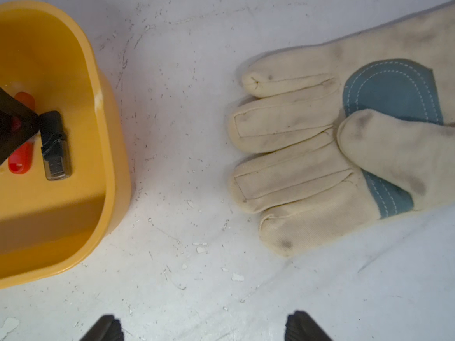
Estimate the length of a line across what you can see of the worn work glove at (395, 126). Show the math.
Real size ~ 13.5 cm
Endpoints: (363, 32), (423, 209)
Size in pixels = sqrt((423 - 363)**2 + (209 - 32)**2) = 187 px
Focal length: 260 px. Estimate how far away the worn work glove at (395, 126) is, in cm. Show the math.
Depth = focal length * real size / size in pixels = 260 * 13.5 / 187 = 18.8 cm
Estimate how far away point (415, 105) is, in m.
0.20
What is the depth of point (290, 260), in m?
0.21
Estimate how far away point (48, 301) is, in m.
0.22
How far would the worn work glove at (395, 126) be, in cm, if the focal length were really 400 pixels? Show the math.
Depth = focal length * real size / size in pixels = 400 * 13.5 / 187 = 28.9 cm
